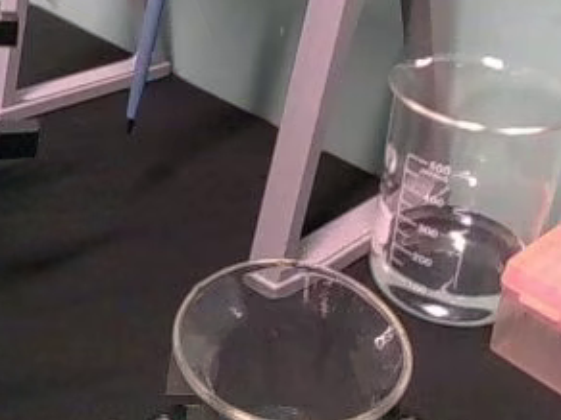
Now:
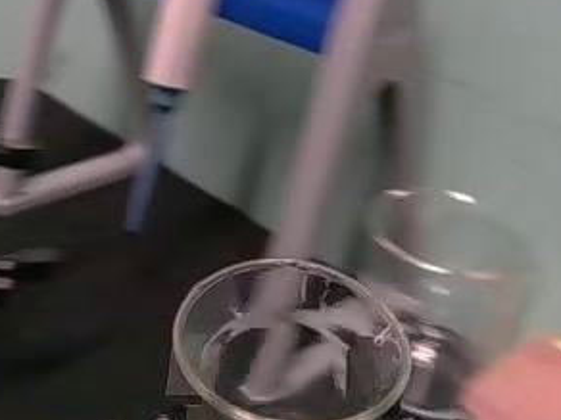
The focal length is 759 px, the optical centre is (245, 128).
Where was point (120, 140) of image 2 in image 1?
[126, 52]
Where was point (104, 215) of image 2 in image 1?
[109, 119]
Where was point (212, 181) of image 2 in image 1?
[225, 87]
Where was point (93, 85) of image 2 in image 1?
out of view
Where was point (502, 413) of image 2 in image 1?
[547, 289]
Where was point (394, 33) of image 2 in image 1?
out of view
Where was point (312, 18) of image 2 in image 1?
out of view
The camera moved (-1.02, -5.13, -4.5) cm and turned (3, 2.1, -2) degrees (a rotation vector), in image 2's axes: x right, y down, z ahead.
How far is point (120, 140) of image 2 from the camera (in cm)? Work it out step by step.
Match in image 1: (126, 52)
Lens distortion: small
Without the rotation = (126, 52) rotated by (-3, -2.1, 2) degrees = (100, 87)
Shift in y = 87 - 140 = -53 px
Pixels from centre = 87 - 128 = -41 px
Depth = (focal length * move down - pixels from centre * move ahead) / shift = (759 * (-5.13) - (-41) * (-4.5)) / (-53) = (-3893.67 - 184.5) / (-53) = -4078.17 / (-53) = 76.9 cm
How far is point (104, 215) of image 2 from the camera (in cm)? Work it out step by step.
Match in image 1: (109, 119)
Lens distortion: small
Without the rotation = (109, 119) rotated by (-3, -2.1, 2) degrees = (80, 154)
Shift in y = 154 - 215 = -61 px
Pixels from centre = 154 - 128 = 26 px
Depth = (focal length * move down - pixels from centre * move ahead) / shift = (759 * (-5.13) - 26 * (-4.5)) / (-61) = (-3893.67 - (-117)) / (-61) = -3776.67 / (-61) = 61.9 cm
